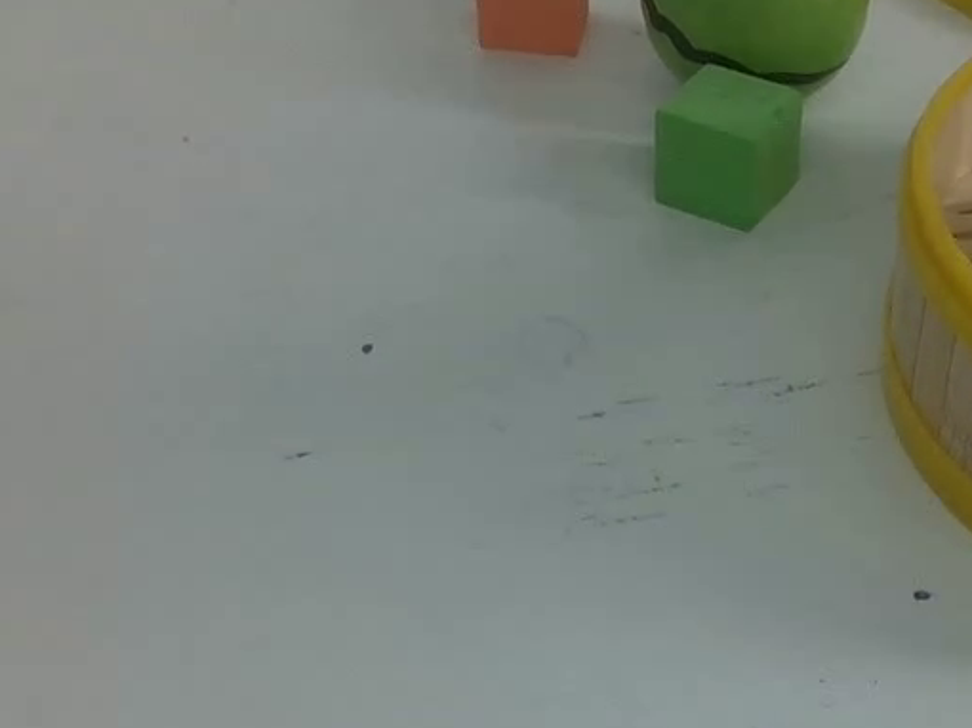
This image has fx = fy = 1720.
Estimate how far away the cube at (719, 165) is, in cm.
53.9
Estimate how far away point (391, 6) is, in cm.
64.0
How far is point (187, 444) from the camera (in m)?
0.459
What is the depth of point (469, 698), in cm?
39.8
